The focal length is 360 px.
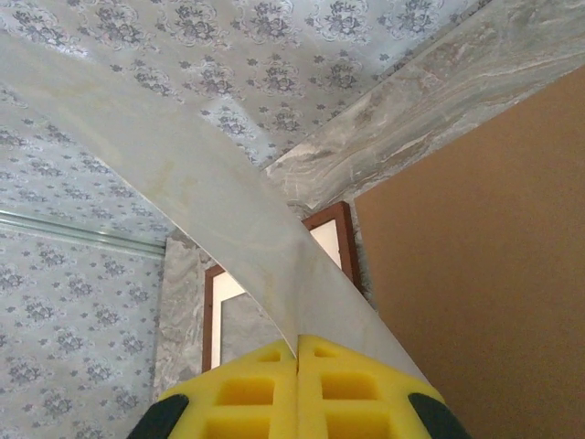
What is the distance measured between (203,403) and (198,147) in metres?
0.07

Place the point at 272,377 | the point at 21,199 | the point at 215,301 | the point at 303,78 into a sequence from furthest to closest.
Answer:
the point at 21,199, the point at 215,301, the point at 303,78, the point at 272,377

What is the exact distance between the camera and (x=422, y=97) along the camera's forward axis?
1.397 ft

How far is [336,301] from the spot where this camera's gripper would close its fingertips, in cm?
3.4

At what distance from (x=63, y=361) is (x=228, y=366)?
81.8 cm

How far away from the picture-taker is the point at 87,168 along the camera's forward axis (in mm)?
632

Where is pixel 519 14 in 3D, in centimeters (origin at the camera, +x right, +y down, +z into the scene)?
(23.2, -21.1, 36.2)

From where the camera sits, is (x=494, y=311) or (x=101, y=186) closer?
(x=494, y=311)

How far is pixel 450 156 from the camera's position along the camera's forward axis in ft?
1.24

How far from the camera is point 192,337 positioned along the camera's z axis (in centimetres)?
68.2

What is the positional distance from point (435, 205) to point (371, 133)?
14.5 centimetres

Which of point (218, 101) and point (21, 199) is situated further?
point (21, 199)

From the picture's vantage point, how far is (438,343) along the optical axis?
13.34 inches

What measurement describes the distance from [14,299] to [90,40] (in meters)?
0.56

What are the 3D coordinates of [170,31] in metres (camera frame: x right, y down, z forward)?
(-0.145, -0.221, 0.415)

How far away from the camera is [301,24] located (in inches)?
16.50

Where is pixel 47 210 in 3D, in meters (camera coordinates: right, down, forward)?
(-0.520, -0.019, 0.748)

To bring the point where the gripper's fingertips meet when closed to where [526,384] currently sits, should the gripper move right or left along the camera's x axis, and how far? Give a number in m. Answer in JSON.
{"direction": "right", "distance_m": 0.184}

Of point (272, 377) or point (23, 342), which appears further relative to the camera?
point (23, 342)

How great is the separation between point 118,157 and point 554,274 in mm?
328

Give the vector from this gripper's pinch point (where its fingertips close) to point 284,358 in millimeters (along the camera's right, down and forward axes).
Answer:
(-3, -5, -15)

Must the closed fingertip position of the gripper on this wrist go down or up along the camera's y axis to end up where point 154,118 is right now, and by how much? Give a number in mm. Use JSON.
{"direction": "up", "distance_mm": 63}

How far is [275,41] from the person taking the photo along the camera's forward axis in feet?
1.44

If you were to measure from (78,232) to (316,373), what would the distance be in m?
0.89

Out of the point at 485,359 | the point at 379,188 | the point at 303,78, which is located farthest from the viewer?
the point at 303,78

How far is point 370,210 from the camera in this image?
44.0cm

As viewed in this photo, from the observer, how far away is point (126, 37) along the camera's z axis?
0.42m
